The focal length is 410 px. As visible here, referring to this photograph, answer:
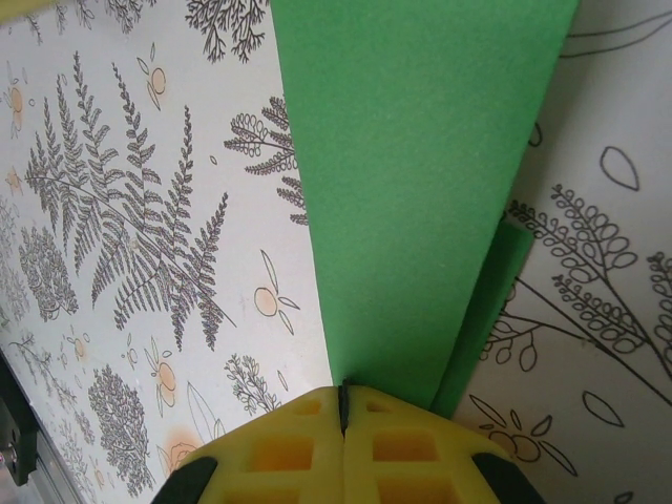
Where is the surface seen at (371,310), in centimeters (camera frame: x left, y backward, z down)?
(-0.7, -8.4, 1.2)

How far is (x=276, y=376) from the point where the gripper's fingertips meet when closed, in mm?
25

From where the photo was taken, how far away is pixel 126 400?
175 mm

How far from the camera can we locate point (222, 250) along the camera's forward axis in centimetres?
11.6

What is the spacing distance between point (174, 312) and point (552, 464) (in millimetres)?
115

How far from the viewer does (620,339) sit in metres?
0.061

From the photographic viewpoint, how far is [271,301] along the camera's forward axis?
0.107 m

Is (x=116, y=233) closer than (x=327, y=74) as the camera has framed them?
No

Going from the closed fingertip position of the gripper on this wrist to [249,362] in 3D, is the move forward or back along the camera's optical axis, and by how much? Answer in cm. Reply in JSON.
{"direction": "forward", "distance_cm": 2.4}

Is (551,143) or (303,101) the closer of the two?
(551,143)

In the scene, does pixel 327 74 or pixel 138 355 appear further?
pixel 138 355

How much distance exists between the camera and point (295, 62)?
85 mm

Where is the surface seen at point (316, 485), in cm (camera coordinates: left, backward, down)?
(0.3, -5.6, 3.2)

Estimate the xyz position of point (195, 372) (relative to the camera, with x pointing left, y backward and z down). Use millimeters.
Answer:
(48, -135, 40)

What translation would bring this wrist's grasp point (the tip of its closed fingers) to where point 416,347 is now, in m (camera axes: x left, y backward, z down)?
(-0.014, 0.013, -0.017)

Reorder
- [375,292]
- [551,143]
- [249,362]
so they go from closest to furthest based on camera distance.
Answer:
[551,143]
[375,292]
[249,362]

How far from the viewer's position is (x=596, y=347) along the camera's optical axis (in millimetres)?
63

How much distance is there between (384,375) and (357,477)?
30mm

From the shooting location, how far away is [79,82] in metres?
0.152

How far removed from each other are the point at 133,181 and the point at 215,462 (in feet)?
0.358

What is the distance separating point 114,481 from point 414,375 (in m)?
0.194

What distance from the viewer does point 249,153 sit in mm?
102

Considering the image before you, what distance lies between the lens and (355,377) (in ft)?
0.299

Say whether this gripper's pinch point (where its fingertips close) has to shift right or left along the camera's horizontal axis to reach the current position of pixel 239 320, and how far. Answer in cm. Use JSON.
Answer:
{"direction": "left", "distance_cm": 2.9}

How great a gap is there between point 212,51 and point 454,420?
10.4 cm

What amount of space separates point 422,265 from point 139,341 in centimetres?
12.8

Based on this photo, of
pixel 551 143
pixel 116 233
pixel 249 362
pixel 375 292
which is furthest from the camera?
pixel 116 233
